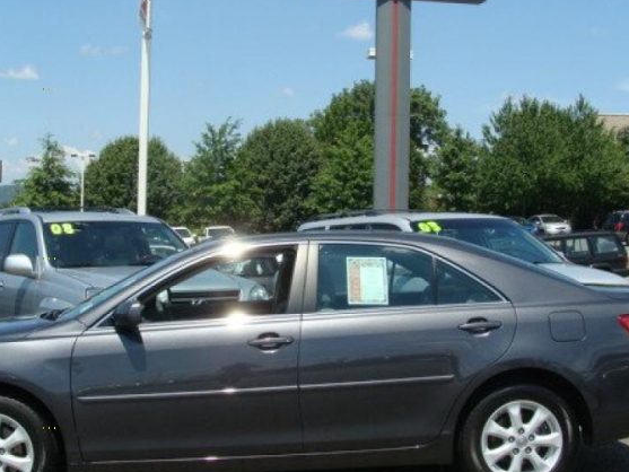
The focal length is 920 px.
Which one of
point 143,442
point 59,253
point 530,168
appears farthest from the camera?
point 530,168

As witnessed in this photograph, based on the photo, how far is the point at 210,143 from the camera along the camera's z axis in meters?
64.6

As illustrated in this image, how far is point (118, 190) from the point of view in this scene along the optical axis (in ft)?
246

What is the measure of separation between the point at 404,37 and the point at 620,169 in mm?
39722

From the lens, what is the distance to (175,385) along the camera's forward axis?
5136 mm

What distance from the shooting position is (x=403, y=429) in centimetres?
530

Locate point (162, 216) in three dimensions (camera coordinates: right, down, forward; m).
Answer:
(-12.11, -1.56, 72.54)

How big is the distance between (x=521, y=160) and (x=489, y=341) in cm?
5580

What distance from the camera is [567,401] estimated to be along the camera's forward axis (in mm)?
5532

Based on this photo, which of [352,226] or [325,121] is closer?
[352,226]

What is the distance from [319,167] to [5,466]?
63.7m

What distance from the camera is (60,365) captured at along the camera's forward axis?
512 cm

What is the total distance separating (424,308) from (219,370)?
49.2 inches

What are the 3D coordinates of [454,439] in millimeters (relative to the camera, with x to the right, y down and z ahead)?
(805, 1175, 5404)

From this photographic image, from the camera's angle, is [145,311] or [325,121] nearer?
[145,311]

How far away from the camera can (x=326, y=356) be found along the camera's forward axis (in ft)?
17.2

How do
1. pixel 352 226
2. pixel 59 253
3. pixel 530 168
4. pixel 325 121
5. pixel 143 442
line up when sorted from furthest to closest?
pixel 325 121, pixel 530 168, pixel 352 226, pixel 59 253, pixel 143 442

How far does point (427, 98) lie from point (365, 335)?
71365 mm

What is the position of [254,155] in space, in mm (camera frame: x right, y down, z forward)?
(-4364, -5887, 66752)

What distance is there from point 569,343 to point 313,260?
1566 mm

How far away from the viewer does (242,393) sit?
516 cm

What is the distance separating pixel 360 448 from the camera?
208 inches
